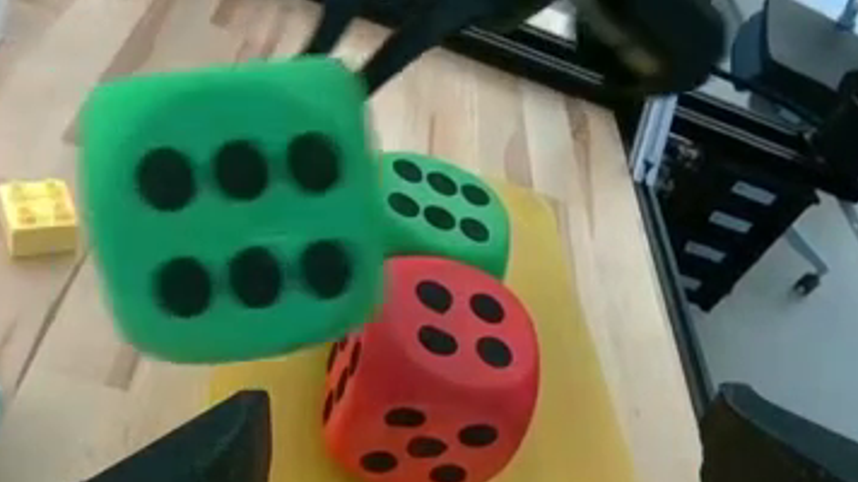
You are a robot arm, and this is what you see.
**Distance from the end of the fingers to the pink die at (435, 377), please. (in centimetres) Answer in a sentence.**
Distance is 20.4 cm.

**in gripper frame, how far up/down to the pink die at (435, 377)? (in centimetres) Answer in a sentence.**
Shift 8.7 cm down.

